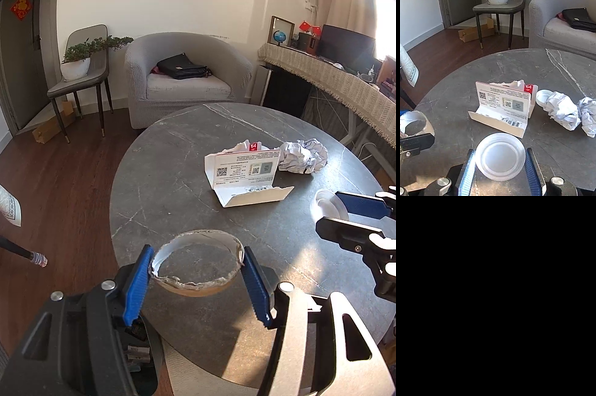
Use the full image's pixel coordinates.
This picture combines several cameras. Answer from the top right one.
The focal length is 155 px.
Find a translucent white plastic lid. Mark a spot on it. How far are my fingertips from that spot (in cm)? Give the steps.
Where the fingertips would meet: at (501, 154), depth ≈ 12.9 cm
Translucent white plastic lid: at (499, 159), depth ≈ 11.5 cm
Forward = object depth - fingertip depth = 11.5 - 12.9 = -1.4 cm
Right of the fingertips ≈ -0.1 cm
Down from the fingertips ≈ 0.0 cm
Total distance = √(forward² + right² + down²) = √((-1.4)² + (-0.1)² + 0.0²) = 1.4 cm
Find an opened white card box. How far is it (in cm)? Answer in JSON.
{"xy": [504, 107], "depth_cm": 20.2}
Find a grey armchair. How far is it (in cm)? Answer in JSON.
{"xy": [574, 38], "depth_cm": 81.3}
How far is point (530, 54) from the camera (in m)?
0.326
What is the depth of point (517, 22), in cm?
151.3
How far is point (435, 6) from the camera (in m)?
1.701
